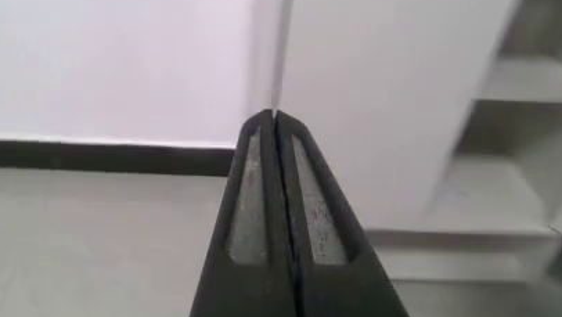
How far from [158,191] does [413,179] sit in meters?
0.42

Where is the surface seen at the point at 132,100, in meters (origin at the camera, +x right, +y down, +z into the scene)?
(-0.242, -0.094, 0.703)

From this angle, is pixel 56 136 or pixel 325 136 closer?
pixel 325 136

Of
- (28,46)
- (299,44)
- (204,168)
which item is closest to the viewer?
(299,44)

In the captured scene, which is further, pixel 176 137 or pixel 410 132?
pixel 176 137

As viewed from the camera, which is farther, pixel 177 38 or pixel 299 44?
pixel 177 38

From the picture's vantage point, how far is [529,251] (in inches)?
27.95

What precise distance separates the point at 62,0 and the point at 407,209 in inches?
21.59

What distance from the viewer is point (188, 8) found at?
24.68 inches

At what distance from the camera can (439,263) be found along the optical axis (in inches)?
28.46

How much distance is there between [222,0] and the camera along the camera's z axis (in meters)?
0.62

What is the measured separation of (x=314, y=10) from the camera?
1.348 ft

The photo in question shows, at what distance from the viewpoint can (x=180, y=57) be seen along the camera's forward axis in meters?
0.67

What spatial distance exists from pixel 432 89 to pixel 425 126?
0.05 metres

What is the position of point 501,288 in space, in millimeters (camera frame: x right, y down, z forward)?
(338, 201, 735)

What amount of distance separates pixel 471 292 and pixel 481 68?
395 mm

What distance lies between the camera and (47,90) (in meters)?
0.68

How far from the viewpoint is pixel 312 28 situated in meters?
0.42

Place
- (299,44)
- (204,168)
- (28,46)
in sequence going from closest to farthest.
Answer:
(299,44) < (28,46) < (204,168)

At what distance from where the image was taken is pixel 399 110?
0.49 m

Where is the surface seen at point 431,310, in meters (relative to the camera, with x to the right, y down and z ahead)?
(0.215, 0.222, 0.684)

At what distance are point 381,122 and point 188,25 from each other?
1.052 feet

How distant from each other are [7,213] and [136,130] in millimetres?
244
